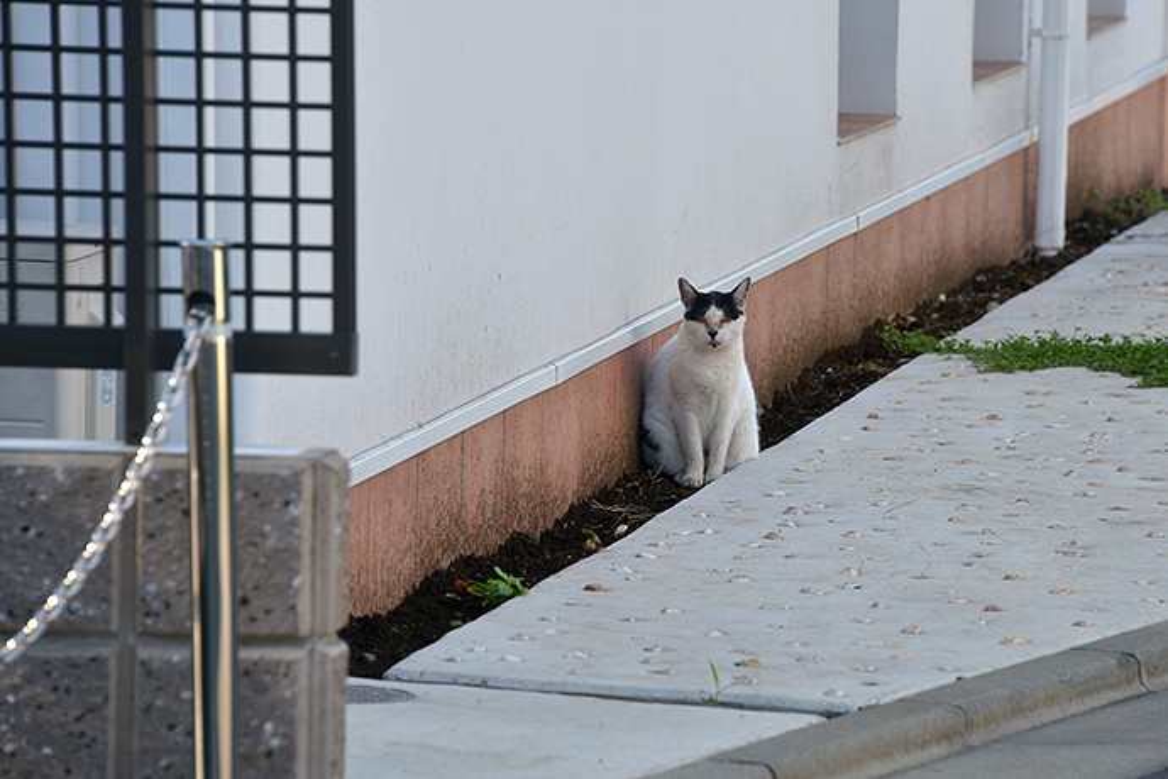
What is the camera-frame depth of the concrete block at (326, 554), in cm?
965.6
